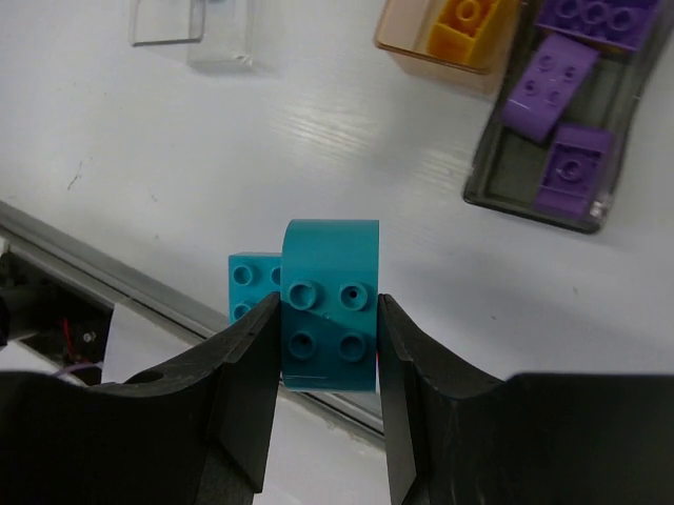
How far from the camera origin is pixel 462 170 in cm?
31.6

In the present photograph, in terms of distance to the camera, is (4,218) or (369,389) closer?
(369,389)

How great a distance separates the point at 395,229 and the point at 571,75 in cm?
16.0

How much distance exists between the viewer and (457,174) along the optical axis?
318mm

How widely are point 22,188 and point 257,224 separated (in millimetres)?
352

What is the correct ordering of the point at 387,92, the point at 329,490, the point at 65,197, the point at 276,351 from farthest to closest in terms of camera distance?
the point at 65,197 > the point at 329,490 > the point at 387,92 > the point at 276,351

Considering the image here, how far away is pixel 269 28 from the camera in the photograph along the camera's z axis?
0.368 m

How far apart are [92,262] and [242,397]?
47.8 cm

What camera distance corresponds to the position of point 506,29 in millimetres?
275

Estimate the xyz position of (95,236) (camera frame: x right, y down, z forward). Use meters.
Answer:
(-0.289, -0.015, 0.472)

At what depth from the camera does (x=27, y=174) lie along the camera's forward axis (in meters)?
0.507

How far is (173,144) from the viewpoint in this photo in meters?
0.418

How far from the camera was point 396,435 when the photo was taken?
3.31 inches

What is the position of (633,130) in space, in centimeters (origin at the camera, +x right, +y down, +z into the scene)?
(19.3, -8.0, 27.4)

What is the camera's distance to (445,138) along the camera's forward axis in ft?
1.048

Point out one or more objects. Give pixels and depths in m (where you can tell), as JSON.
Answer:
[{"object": "orange bin", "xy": [405, 42]}, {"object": "clear bin", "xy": [195, 32]}, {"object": "teal brick", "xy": [329, 305], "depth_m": 0.130}]

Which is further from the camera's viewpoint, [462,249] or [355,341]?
[462,249]

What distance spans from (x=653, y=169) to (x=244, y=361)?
0.986 feet
